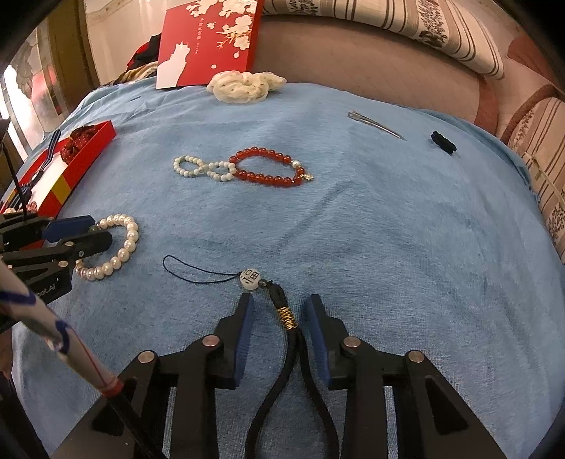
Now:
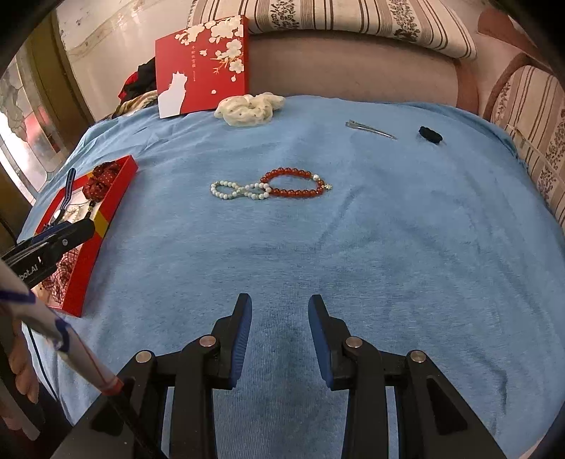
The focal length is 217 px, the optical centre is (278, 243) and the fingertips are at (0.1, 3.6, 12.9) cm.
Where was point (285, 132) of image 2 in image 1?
[275, 113]
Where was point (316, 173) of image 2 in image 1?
[297, 159]
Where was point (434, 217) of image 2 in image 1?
[437, 235]
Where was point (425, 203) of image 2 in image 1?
[428, 216]
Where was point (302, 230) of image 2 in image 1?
[260, 224]
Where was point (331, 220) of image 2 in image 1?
[302, 218]
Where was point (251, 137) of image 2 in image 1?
[236, 114]
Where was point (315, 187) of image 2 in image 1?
[292, 175]
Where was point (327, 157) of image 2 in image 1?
[315, 144]
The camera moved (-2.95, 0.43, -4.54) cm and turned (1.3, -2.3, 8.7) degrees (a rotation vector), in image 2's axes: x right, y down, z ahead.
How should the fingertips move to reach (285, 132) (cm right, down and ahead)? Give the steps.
Same point in image 1: (275, 113)
Lens distortion: too large to triangulate
Depth ≈ 29.6 cm
Right of the camera ≈ 1.0 cm
Down from the camera ≈ -16.5 cm
Offset = (right, down, depth) - fingertips = (1.0, -16.5, 29.6) - (0.1, 3.6, 12.9) = (0.9, -20.1, 16.7) cm
Would closing now pinch that exact spot? no
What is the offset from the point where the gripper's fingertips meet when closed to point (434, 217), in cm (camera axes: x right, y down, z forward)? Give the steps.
Same point in image 1: (437, 235)
Lens distortion: too large to triangulate
Depth ≈ 18.8 cm
Right of the camera ≈ 16.7 cm
Down from the camera ≈ -2.8 cm
Offset = (right, down, depth) - fingertips = (16.7, -2.8, 18.8) - (0.1, 3.6, 12.9) = (16.6, -6.4, 5.9) cm
Would closing now pinch that exact spot? no
